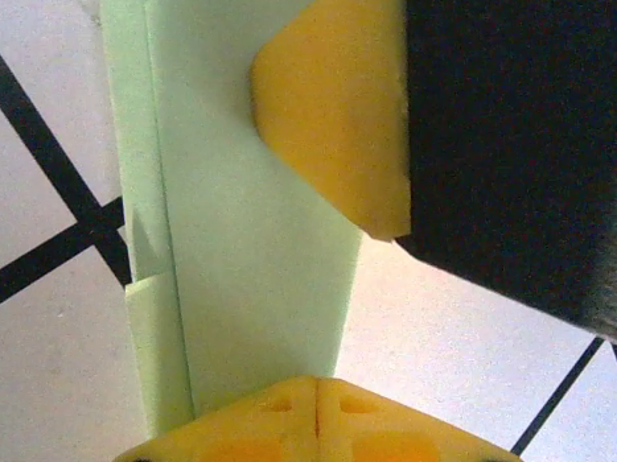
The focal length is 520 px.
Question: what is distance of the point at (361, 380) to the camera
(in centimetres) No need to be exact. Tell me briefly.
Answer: It's about 10 centimeters away.

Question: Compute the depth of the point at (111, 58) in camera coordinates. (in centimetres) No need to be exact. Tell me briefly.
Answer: Estimated at 8 centimeters.

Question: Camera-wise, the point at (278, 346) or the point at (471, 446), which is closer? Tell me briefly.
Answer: It's the point at (471, 446).

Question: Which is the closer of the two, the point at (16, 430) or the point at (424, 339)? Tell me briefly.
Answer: The point at (16, 430) sits closer.

